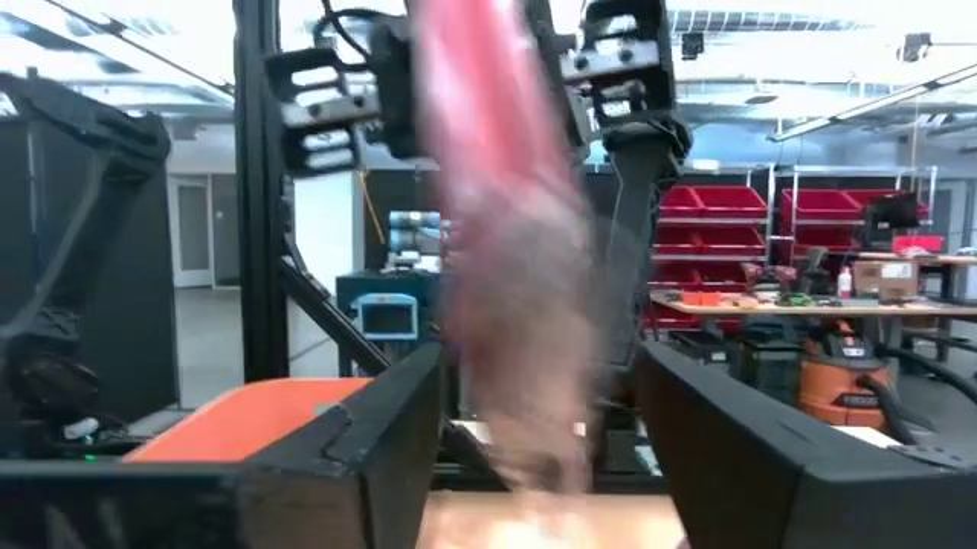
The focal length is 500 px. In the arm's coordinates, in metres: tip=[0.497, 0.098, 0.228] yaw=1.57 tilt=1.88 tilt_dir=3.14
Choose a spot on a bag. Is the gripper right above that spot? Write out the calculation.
Bag: at (512, 229)
Going straight down, the gripper lands at: (539, 406)
Gap right in the image ≈ -0.005 m
Gap up in the image ≈ -0.007 m (measured parallel to the ground, though from here the point appears above the landing spot)
Image right, in the arm's axes = (cos(yaw), sin(yaw)) = (cos(1.57), sin(1.57)) = (0.001, 1.000)
Image up, in the arm's axes = (-sin(yaw), cos(yaw)) = (-1.000, 0.001)
Move = gap right * image right + gap up * image up = -0.005 * (0.001, 1.000) + (-0.007) * (-1.000, 0.001) = (0.007, -0.005) m
Target = tip + move = (0.497, 0.098) + (0.007, -0.005) = (0.504, 0.093) m
Distance to move = sqrt(0.007^2 + (-0.005)^2) = 0.009 m
Lined up (within 0.02 m)? 0.009 < 0.02, so yes
